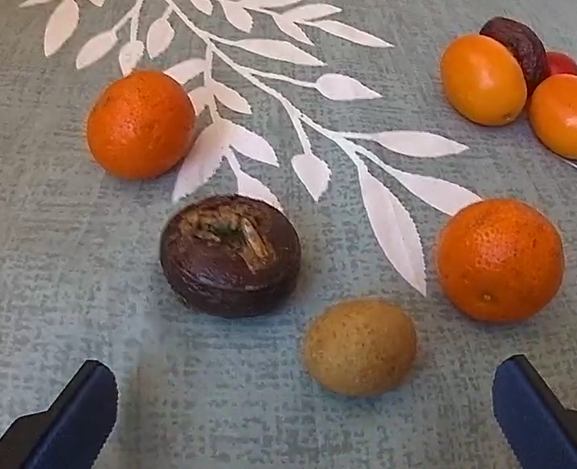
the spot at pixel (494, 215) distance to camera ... 5 inches
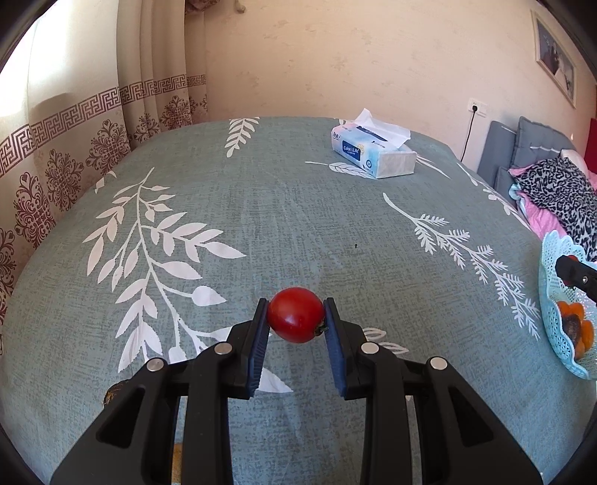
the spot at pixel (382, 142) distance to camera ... 12 inches
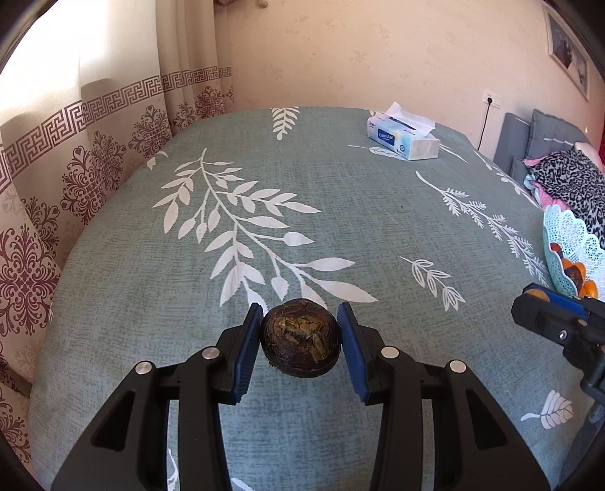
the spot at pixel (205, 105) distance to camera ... 25 inches
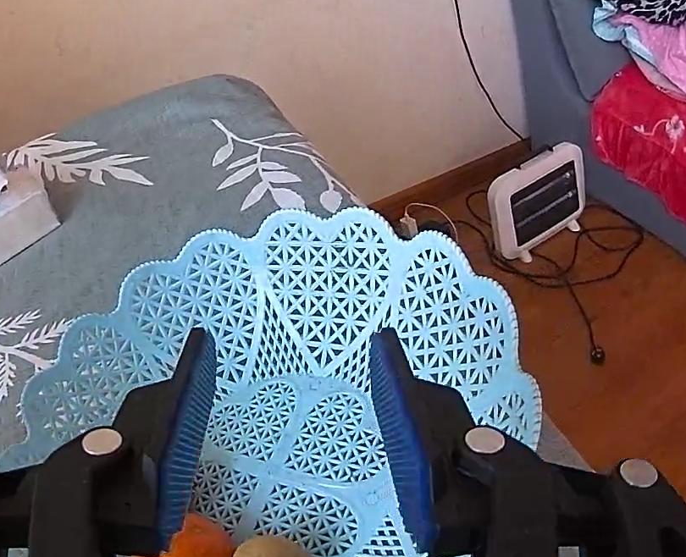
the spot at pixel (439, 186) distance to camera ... 62 inches
